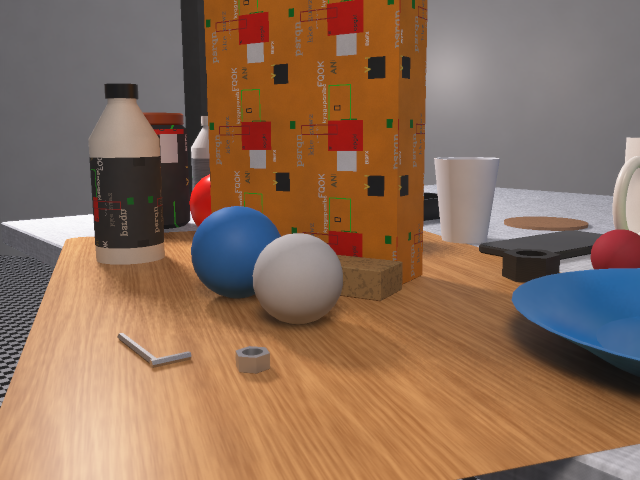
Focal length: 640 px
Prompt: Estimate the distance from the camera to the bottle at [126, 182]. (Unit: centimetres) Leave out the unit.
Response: 57.9

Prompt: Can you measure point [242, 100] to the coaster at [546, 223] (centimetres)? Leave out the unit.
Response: 44.5

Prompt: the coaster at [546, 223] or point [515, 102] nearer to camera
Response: coaster at [546, 223]

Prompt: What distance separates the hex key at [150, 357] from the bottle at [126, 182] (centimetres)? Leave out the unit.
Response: 28.3

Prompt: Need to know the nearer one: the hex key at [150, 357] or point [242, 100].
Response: hex key at [150, 357]

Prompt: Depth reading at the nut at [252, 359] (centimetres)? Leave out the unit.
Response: 32.0

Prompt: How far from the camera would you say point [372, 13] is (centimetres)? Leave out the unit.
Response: 47.1

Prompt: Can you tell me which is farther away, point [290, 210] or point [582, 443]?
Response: point [290, 210]

